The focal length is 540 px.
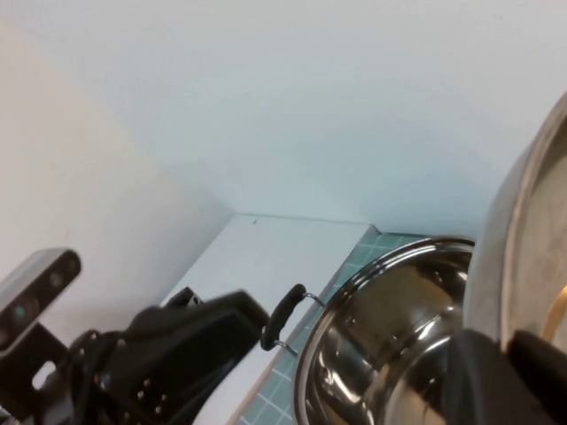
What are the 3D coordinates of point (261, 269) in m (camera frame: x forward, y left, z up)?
(1.020, 0.038, -0.087)

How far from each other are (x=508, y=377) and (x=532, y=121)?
17.12 inches

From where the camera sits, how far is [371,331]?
56.2cm

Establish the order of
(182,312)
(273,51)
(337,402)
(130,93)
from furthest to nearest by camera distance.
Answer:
(130,93), (273,51), (337,402), (182,312)

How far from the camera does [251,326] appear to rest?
25.1 centimetres

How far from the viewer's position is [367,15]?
0.488 m

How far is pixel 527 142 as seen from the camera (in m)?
0.495

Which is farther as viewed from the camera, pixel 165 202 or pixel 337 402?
pixel 165 202

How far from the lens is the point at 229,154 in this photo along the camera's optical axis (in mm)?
970

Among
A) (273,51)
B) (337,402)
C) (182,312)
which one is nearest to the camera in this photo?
(182,312)

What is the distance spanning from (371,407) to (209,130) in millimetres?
571

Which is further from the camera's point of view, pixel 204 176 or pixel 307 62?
pixel 204 176

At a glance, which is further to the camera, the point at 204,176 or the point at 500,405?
the point at 204,176

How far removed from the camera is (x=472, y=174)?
584 millimetres

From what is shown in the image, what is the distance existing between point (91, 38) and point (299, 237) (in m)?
0.505

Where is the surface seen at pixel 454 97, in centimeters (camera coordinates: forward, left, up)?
(50.6, -16.1, 11.8)

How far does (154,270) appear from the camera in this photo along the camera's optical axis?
1.294 m

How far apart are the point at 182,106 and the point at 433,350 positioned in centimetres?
59.5

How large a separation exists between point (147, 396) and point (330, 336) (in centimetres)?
31.3

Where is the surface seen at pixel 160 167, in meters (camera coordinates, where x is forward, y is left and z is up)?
(1.291, 0.290, 0.135)

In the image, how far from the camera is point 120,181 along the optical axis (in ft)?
4.109

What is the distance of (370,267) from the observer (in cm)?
55.9

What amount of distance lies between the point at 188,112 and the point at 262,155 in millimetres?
159
